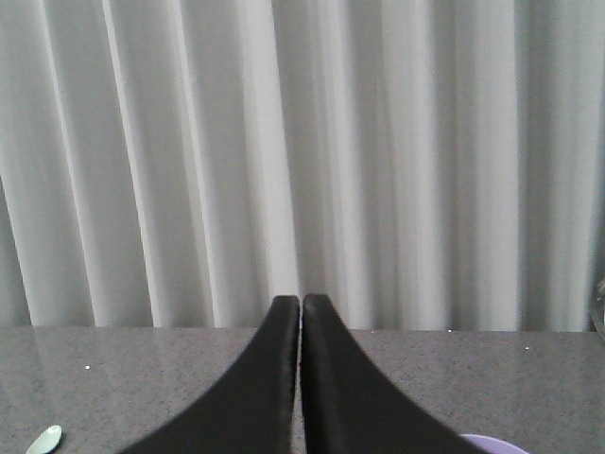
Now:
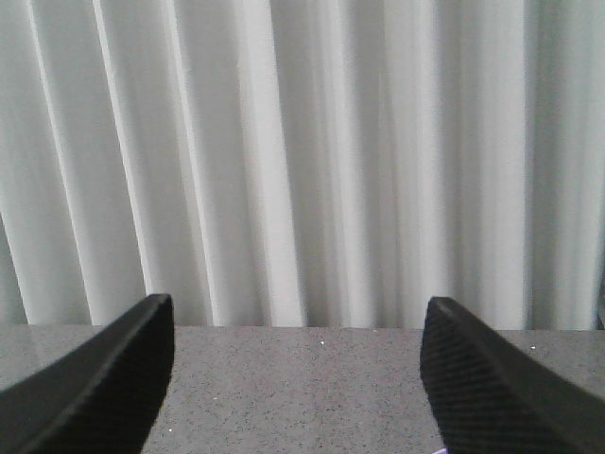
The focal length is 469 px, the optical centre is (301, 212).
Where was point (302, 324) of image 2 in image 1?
hidden
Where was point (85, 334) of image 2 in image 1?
[88, 335]
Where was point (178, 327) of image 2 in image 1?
[179, 328]
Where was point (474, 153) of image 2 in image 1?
[469, 158]
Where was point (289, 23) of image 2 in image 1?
[292, 32]
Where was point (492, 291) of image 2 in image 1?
[487, 293]
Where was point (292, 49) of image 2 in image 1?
[294, 57]
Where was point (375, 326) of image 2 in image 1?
[374, 328]
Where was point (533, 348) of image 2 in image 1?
[527, 349]
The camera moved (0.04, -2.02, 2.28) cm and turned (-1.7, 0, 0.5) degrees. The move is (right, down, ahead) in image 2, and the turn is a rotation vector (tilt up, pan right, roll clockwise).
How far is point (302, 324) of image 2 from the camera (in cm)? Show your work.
Match in image 1: hidden, so can't triangulate
Depth ≈ 84.0 cm
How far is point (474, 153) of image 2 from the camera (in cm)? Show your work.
Match in image 1: (469, 158)
Lens distortion: small
With the camera's turn undone = (469, 158) rotated by (1.7, 0, -0.5) degrees = (469, 142)
Disparity in y = 142 − 153 = -11 px
Pixels from centre = 142 − 212 = -70 px
Depth = (focal length × move down − pixels from centre × move ahead) ÷ disparity = (469 × (-2.02) − (-70) × 2.28) ÷ (-11) = (-947.38 − (-159.6)) ÷ (-11) = -787.78 ÷ (-11) = 71.6 cm
